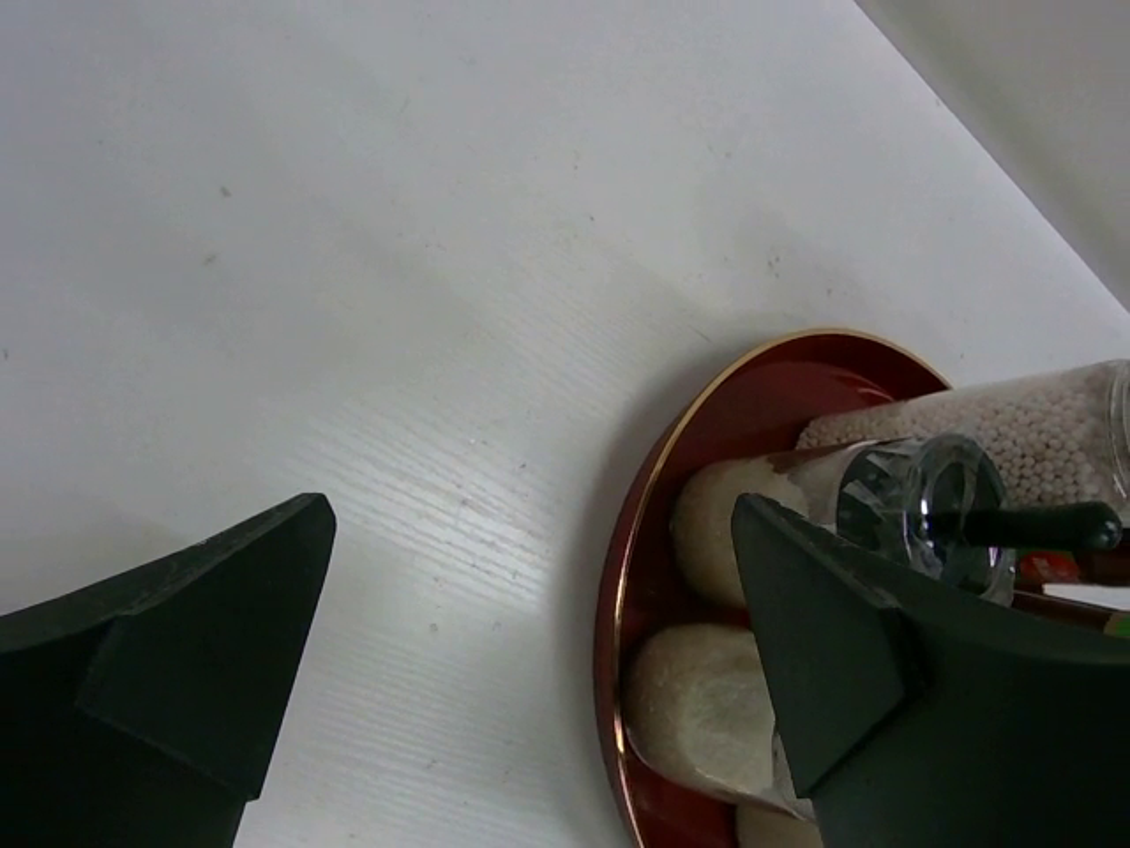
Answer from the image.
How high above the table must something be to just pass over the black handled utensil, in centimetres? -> 15.2
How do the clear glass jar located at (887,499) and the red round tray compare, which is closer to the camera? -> clear glass jar
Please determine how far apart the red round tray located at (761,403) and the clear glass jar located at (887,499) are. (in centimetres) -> 13.1
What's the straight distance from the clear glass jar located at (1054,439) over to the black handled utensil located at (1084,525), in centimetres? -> 6.6
